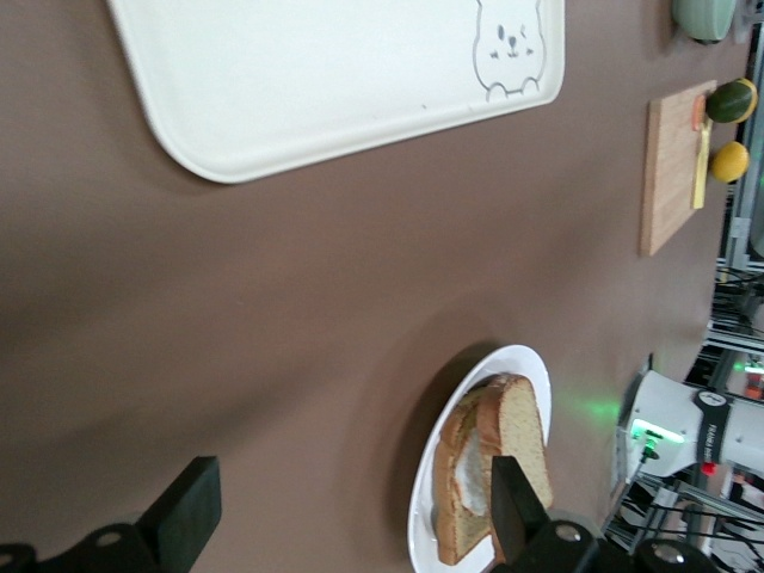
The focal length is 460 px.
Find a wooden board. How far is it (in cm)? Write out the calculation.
Pixel: (672, 134)
Edge pixels: (656, 251), (683, 91)
Size in pixels = √((683 - 656)² + (251 - 91)²) = 162 px
Real size ≈ 24.5 cm
Distance from the camera = focal length × real size / size in pixels = 460 × 24.5 / 162 = 69.6 cm
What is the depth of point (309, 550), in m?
0.309
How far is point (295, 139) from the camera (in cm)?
24.6
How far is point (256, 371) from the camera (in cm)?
25.6
